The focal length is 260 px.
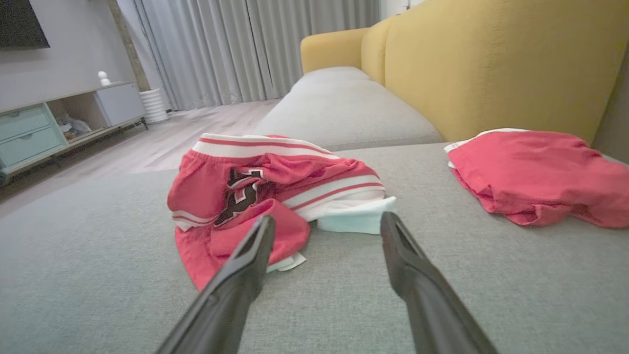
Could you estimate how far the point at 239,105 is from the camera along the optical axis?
3660 millimetres

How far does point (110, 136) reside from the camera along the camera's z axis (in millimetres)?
2854

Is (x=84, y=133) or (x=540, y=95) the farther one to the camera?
(x=84, y=133)

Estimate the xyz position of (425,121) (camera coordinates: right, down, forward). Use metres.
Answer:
(0.307, -0.151, 0.728)

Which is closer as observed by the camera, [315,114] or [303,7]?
[315,114]

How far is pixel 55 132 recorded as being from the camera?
6.395 feet

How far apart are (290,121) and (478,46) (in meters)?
0.490

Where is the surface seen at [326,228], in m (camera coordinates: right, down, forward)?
(0.012, 0.052, 0.262)

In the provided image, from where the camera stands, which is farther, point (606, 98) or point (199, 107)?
point (199, 107)

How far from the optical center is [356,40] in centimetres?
261.5

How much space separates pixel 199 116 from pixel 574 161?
350.5 centimetres

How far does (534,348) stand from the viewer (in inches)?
5.81

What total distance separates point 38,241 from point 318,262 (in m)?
0.377

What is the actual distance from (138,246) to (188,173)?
12.9cm

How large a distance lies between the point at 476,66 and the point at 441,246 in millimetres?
503

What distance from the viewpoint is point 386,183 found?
0.333 meters

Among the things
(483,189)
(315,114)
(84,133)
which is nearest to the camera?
(483,189)

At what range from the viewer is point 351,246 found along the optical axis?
241 mm

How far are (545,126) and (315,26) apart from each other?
3394 mm

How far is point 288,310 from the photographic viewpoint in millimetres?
194

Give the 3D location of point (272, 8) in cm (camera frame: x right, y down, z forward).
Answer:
(-50.5, -203.9, 336.5)

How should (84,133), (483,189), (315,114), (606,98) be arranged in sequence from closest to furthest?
1. (483,189)
2. (606,98)
3. (315,114)
4. (84,133)

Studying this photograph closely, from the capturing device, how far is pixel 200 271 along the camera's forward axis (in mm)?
233
